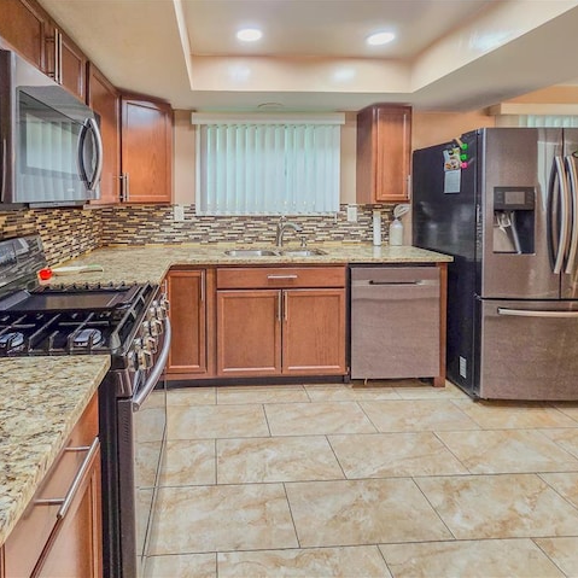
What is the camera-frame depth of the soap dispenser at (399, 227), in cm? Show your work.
Edge pixels: (403, 203), (394, 246)
Real size parallel to the image plane ≈ 32.6 cm
Size in pixels = √((403 − 394)² + (246 − 203)²) = 44 px
Focal length ≈ 590 px
Depth = focal length × real size ÷ size in pixels = 590 × 32.6 ÷ 44 = 437.1 cm
